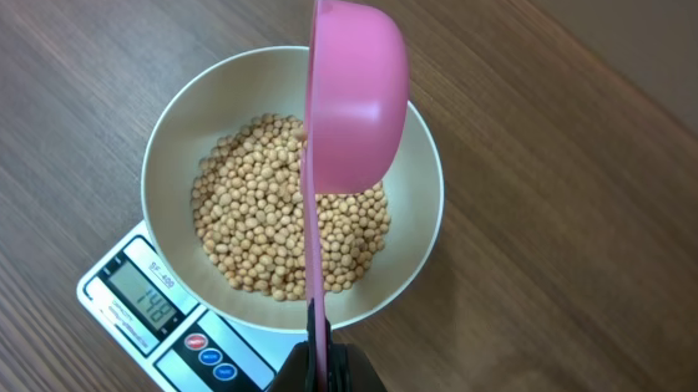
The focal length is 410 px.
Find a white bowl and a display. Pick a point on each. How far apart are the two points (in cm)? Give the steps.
White bowl: pixel (251, 85), depth ≈ 25.9 cm
Display: pixel (151, 304), depth ≈ 28.0 cm
Gap across the image ≈ 16.3 cm
Depth gap = 28.0 - 25.9 = 2.1 cm
Total distance = √(gap across the image² + depth gap²) = √(16.3² + 2.1²) = 16.4 cm
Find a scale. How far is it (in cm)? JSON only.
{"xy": [212, 359], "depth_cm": 27.5}
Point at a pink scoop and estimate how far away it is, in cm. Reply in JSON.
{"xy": [355, 98], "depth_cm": 10.4}
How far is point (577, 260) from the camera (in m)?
0.34
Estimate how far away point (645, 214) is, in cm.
36.3
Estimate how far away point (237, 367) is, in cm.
27.4
